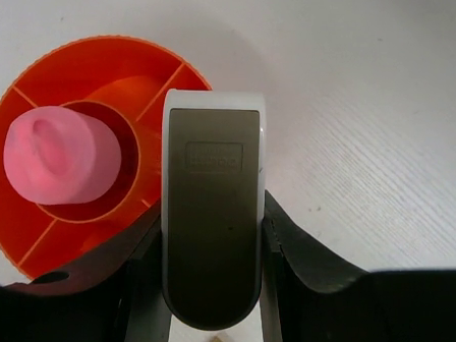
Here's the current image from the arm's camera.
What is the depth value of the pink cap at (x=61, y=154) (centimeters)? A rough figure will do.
16

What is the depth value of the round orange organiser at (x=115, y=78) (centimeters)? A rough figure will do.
29

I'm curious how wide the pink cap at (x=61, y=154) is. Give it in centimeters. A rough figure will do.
5

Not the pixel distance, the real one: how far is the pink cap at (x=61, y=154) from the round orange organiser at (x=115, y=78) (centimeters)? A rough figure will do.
14

